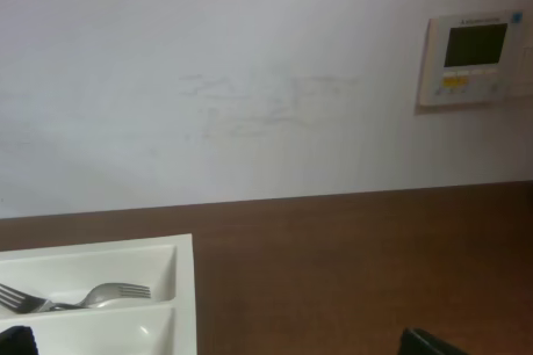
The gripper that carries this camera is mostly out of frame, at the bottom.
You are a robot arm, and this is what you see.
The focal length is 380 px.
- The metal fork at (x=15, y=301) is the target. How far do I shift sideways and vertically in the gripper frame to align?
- left: 0.214 m, then down: 0.189 m
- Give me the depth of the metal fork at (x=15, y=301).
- 0.405 m
